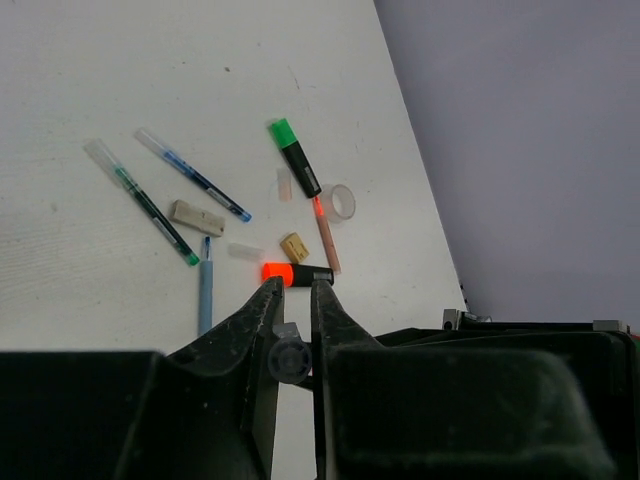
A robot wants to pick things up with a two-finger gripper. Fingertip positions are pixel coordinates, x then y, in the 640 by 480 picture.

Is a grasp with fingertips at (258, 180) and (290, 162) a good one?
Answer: No

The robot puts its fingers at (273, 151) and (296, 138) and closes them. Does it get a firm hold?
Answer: Yes

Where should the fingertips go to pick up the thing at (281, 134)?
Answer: [[283, 174], [300, 141]]

